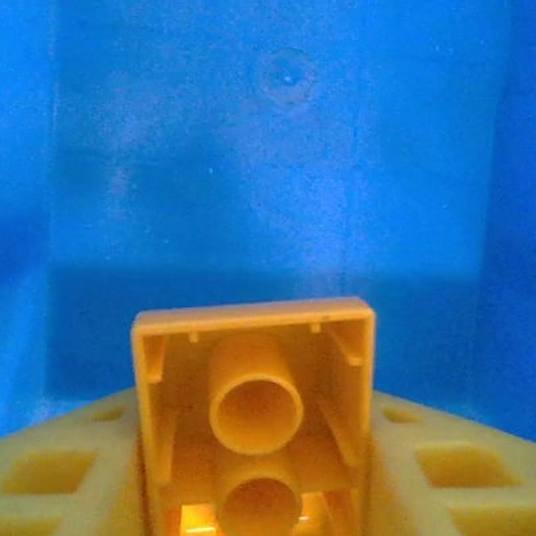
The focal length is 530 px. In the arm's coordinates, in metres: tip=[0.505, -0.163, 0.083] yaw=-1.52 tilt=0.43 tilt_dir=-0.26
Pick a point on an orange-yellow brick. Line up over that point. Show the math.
Orange-yellow brick: at (253, 415)
Going straight down, the gripper lands at: (253, 419)
Offset right in the image ≈ -0.002 m
Offset up in the image ≈ 0.007 m
Image right, in the arm's axes = (cos(yaw), sin(yaw)) = (cos(-1.52), sin(-1.52)) = (0.051, -0.999)
Image up, in the arm's axes = (-sin(yaw), cos(yaw)) = (0.999, 0.051)
Move = offset right × image right + offset up × image up = -0.002 × (0.051, -0.999) + 0.007 × (0.999, 0.051) = (0.007, 0.002) m
Goal = tip + move = (0.505, -0.163) + (0.007, 0.002) = (0.512, -0.161) m
Distance to move = √(0.007² + 0.002²) = 0.007 m
Lined up before moving (within 0.02 m)? 0.007 < 0.02, so yes
